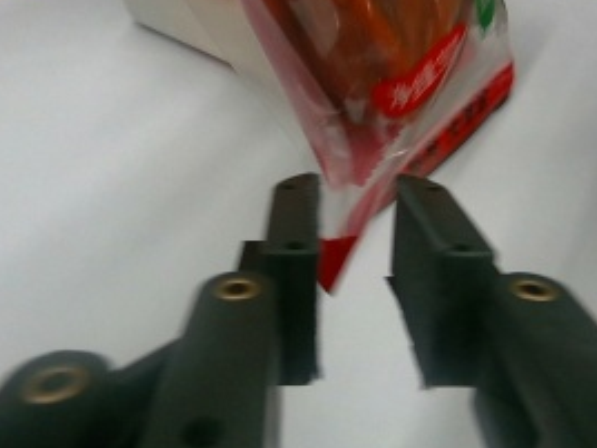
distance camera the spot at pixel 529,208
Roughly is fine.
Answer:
25 centimetres
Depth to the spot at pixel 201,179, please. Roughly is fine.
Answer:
27 centimetres
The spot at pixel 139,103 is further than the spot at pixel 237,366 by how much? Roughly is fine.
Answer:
24 centimetres
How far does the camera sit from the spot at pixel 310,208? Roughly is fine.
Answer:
10 centimetres
